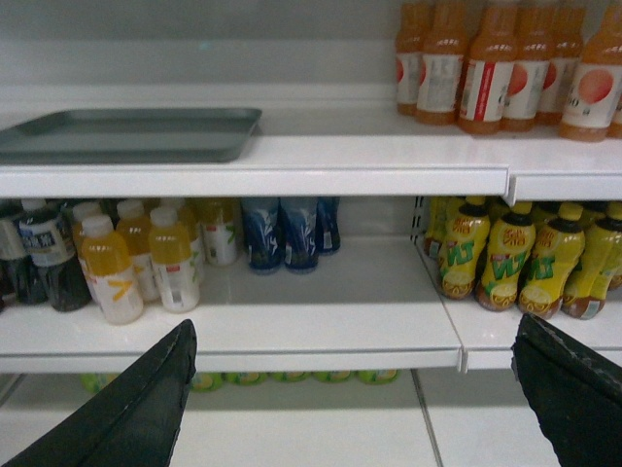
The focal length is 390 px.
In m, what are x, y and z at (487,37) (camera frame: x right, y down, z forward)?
(0.241, -0.287, 0.550)

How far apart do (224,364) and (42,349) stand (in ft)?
0.948

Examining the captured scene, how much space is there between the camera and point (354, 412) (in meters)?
0.798

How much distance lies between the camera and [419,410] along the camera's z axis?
80.0 centimetres

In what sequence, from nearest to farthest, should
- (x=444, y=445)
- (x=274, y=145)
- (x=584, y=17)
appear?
1. (x=274, y=145)
2. (x=584, y=17)
3. (x=444, y=445)

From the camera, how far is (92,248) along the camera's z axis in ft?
1.919

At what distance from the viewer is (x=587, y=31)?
0.642 m

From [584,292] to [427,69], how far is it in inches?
17.51

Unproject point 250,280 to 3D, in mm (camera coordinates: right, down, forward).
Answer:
(-132, 81, 758)

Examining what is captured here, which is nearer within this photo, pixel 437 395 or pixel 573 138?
pixel 573 138

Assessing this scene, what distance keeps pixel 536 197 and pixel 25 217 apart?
0.737 meters

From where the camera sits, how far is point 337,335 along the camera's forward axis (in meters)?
0.631

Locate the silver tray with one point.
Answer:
(131, 132)

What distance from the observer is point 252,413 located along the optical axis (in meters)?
0.795

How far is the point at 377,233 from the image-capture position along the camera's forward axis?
0.891 m

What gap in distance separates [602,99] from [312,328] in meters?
0.541

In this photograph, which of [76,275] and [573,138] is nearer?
[573,138]

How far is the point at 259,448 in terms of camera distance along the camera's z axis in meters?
0.732
